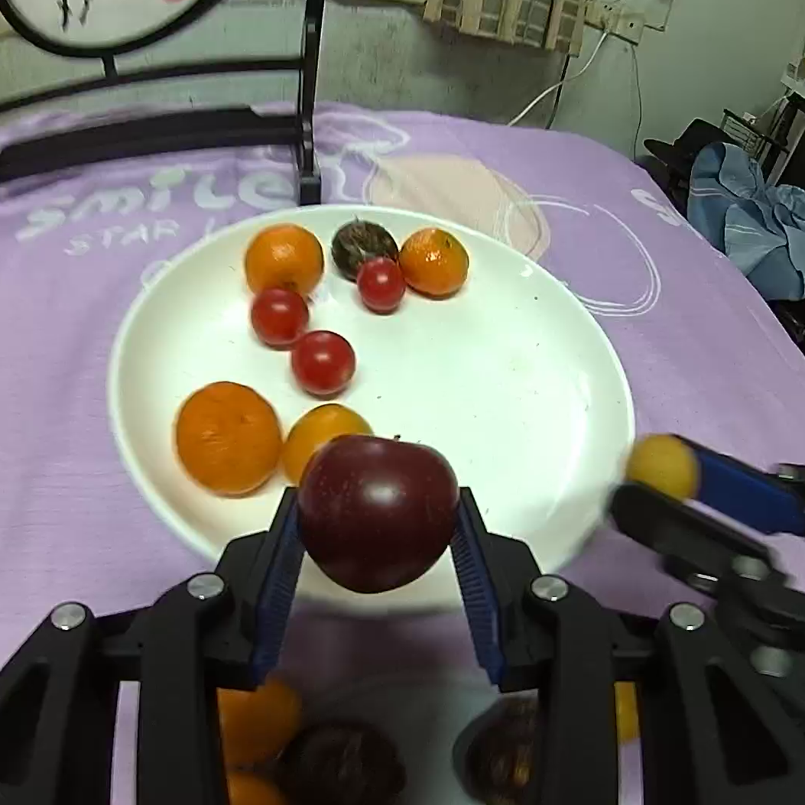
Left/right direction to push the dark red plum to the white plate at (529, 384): right.
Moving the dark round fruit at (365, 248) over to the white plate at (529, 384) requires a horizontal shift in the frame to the right.
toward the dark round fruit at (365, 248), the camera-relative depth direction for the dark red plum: farther
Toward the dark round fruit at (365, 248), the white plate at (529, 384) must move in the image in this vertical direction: up.
